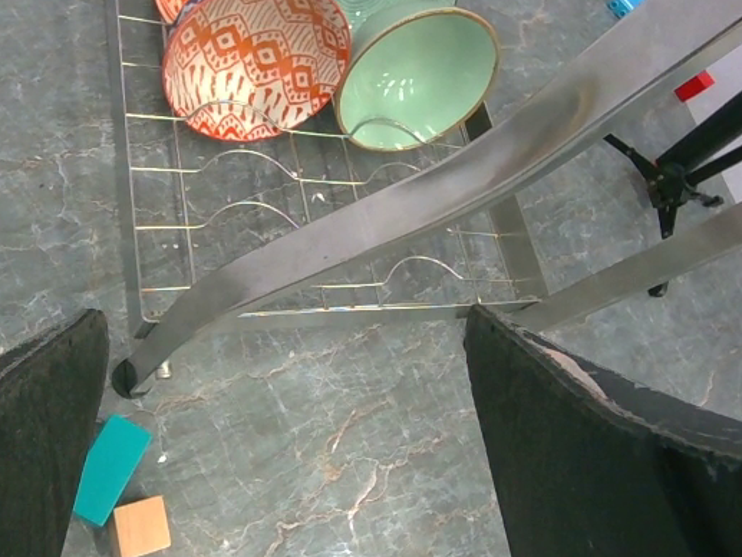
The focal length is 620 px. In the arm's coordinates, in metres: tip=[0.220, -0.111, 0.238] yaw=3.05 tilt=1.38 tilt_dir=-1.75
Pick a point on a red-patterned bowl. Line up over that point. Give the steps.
Red-patterned bowl: at (259, 42)
Going straight down, the gripper lands at: (121, 452)
Gap right in the image ≈ 0.048 m
Gap up in the image ≈ 0.250 m
Image right, in the arm's axes = (cos(yaw), sin(yaw)) = (cos(3.05), sin(3.05)) = (-0.996, 0.091)
Image up, in the arm's axes = (-sin(yaw), cos(yaw)) = (-0.091, -0.996)
Move = gap right × image right + gap up × image up = 0.048 × (-0.996, 0.091) + 0.250 × (-0.091, -0.996) = (-0.071, -0.245) m
New position = tip + move = (0.220, -0.111) + (-0.071, -0.245) = (0.149, -0.356) m
Distance to move = √((-0.071)² + (-0.245)²) = 0.255 m
Lined up already (within 0.02 m)? 0.255 ≥ 0.02, so no
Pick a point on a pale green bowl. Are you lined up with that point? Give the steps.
Pale green bowl: at (424, 49)
Going straight down, the gripper lands at: (121, 452)
Gap right in the image ≈ 0.157 m
Gap up in the image ≈ 0.259 m
Image right, in the arm's axes = (cos(yaw), sin(yaw)) = (cos(3.05), sin(3.05)) = (-0.996, 0.091)
Image up, in the arm's axes = (-sin(yaw), cos(yaw)) = (-0.091, -0.996)
Move = gap right × image right + gap up × image up = 0.157 × (-0.996, 0.091) + 0.259 × (-0.091, -0.996) = (-0.180, -0.244) m
New position = tip + move = (0.220, -0.111) + (-0.180, -0.244) = (0.040, -0.355) m
Distance to move = √((-0.180)² + (-0.244)²) = 0.303 m
Lined up (within 0.02 m)? 0.303 ≥ 0.02, so no
